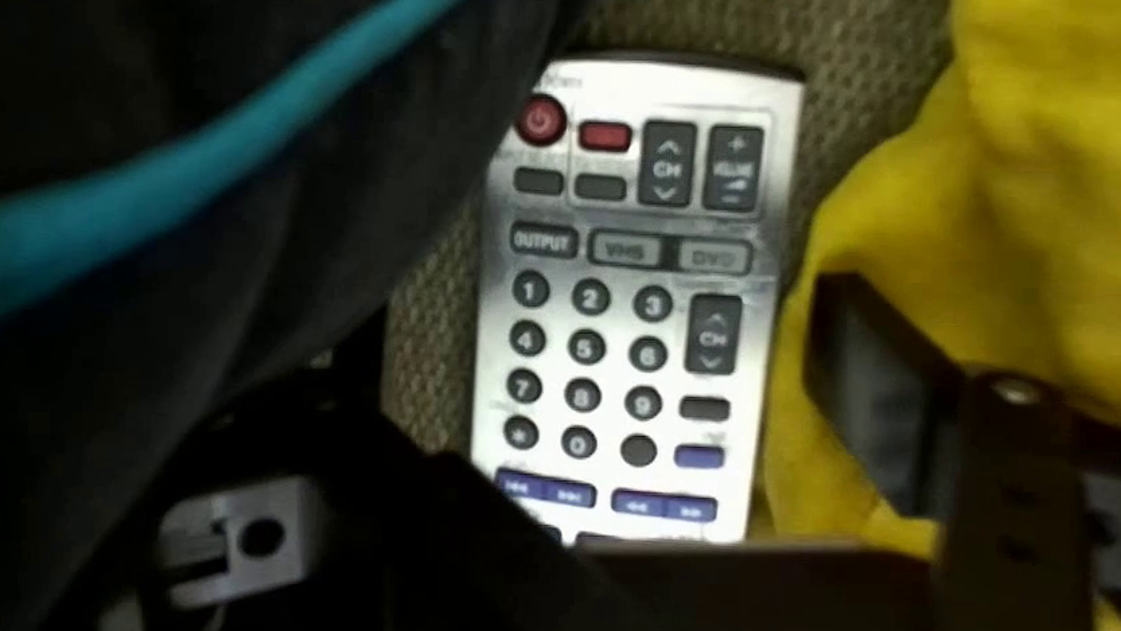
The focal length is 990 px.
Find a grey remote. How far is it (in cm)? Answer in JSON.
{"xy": [639, 174], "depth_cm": 17.0}
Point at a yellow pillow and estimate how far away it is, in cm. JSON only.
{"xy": [1058, 221], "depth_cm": 12.8}
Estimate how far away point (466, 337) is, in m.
0.191
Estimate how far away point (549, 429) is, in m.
0.183
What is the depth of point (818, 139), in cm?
16.7
